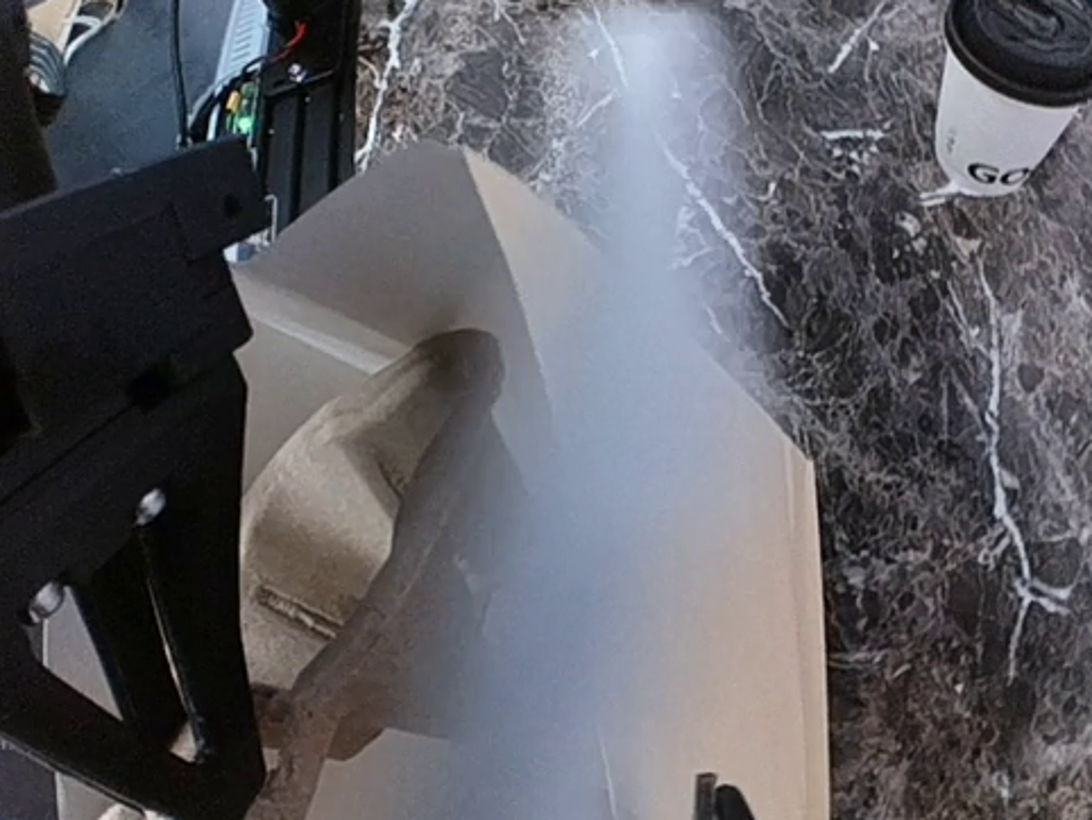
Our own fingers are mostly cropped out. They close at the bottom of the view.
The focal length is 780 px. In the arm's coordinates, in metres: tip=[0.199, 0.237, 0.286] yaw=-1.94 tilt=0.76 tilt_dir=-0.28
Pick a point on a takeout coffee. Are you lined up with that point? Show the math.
Takeout coffee: at (1013, 75)
Going straight down, the gripper lands at: (703, 708)
Gap right in the image: about 0.159 m
Gap up in the image: about 0.275 m
Image right, in the arm's axes = (cos(yaw), sin(yaw)) = (cos(-1.94), sin(-1.94)) = (-0.361, -0.933)
Image up, in the arm's axes = (-sin(yaw), cos(yaw)) = (0.933, -0.361)
Move = gap right * image right + gap up * image up = 0.159 * (-0.361, -0.933) + 0.275 * (0.933, -0.361) = (0.199, -0.248) m
Target = tip + move = (0.199, 0.237) + (0.199, -0.248) = (0.398, -0.011) m
Length of the move = sqrt(0.199^2 + (-0.248)^2) = 0.318 m
Lined up (within 0.02 m)? 0.318 >= 0.02, so no
